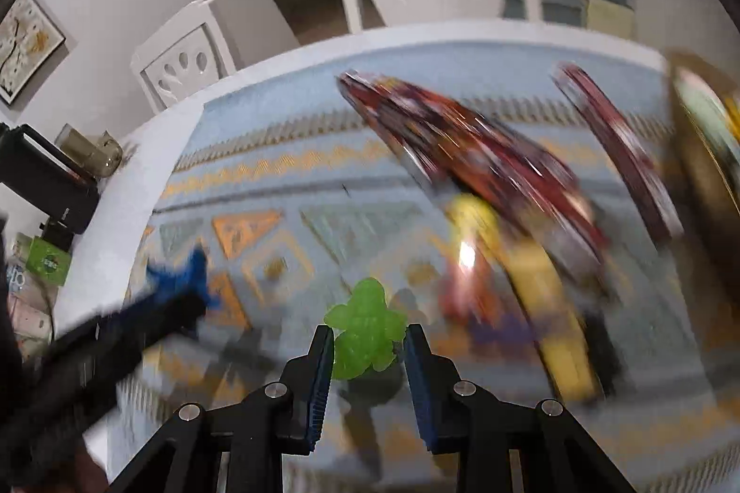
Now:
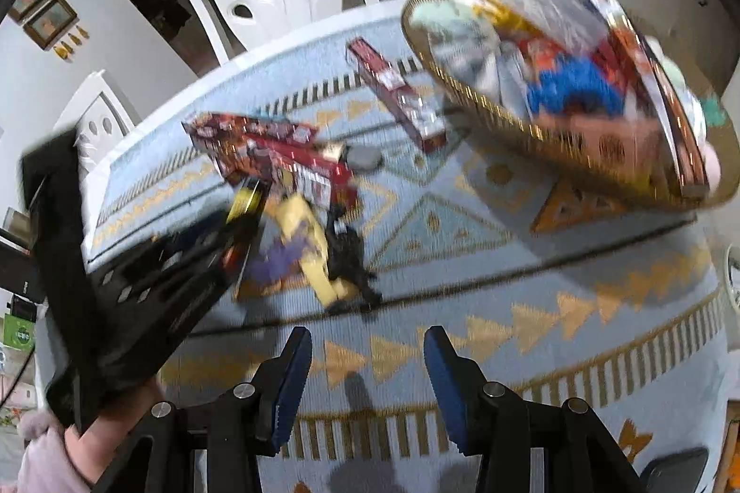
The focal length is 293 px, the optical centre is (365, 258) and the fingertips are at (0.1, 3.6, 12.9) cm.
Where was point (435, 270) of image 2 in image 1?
[653, 374]
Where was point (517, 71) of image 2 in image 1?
out of view
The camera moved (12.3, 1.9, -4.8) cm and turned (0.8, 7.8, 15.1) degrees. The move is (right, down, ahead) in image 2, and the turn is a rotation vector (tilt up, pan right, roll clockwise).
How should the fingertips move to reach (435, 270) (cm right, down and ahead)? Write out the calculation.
Same point in image 1: (653, 374)
Lens distortion: too large to triangulate
Estimated depth ≈ 16.3 cm
Right of the camera = (x - centre x) × depth / focal length = (435 - 365) × 16.3 / 293 = 3.9 cm
Down from the camera = (y - centre y) × depth / focal length = (270 - 258) × 16.3 / 293 = 0.7 cm
From the fingertips = (right, down, depth) - fingertips = (3.9, 0.7, 16.3) - (0.1, 3.6, 12.9) = (3.8, -2.9, 3.4) cm
Between the fingers? no
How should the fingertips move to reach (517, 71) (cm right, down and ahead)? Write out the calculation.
Same point in image 1: out of view, so can't triangulate
Estimated depth ≈ 12.3 cm
Right of the camera ≈ 8.5 cm
Down from the camera ≈ -10.5 cm
From the fingertips = (right, down, depth) - fingertips = (8.5, -10.5, 12.3) - (0.1, 3.6, 12.9) = (8.4, -14.1, -0.6) cm
Between the fingers? no
